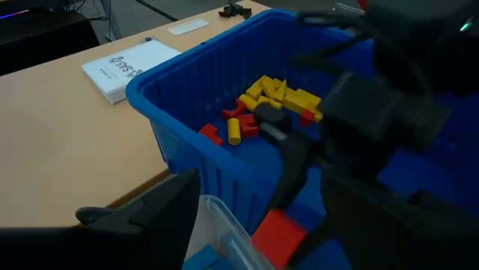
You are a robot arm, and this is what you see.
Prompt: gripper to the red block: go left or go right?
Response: right

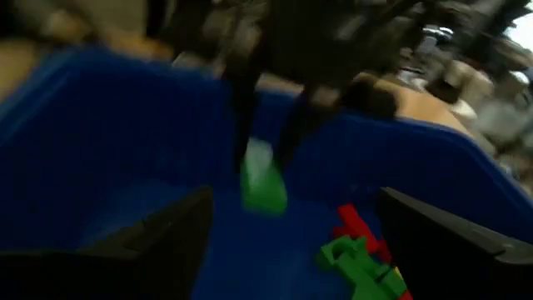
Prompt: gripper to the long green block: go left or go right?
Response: left

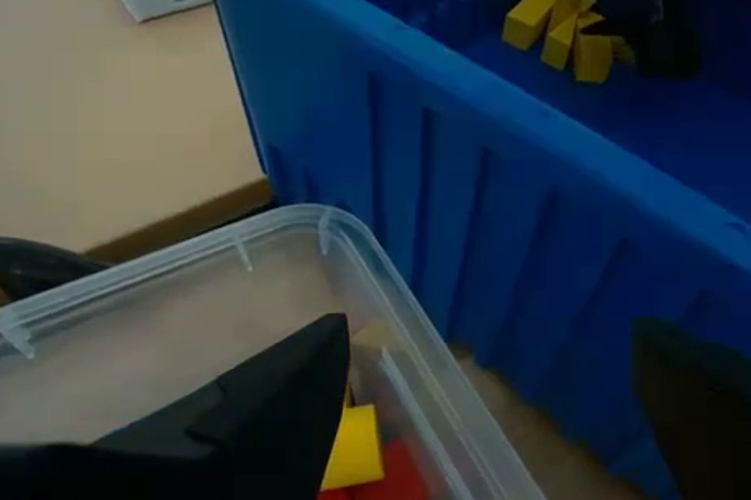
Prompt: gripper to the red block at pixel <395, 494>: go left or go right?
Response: left

